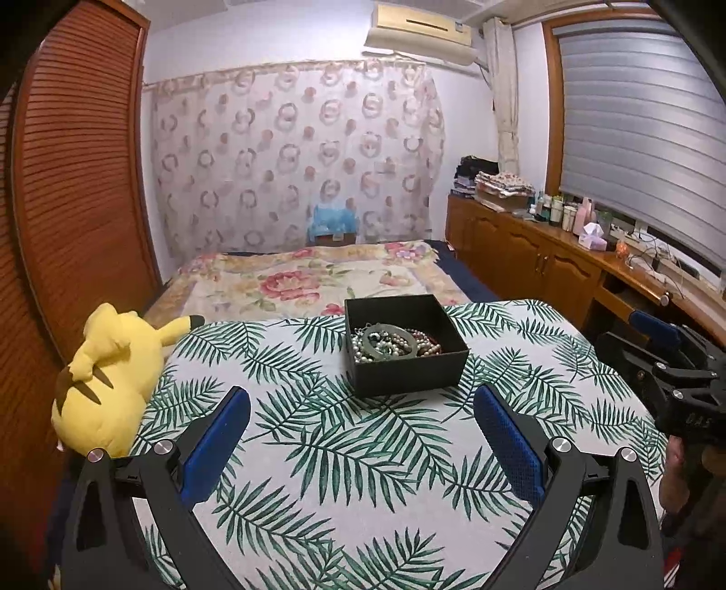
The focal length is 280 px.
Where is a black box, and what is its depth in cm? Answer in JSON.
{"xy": [417, 312], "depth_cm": 40.0}
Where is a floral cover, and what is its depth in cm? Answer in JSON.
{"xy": [308, 281], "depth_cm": 119.5}
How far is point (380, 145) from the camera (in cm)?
186.4
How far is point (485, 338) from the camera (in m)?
0.396
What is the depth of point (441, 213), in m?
2.244
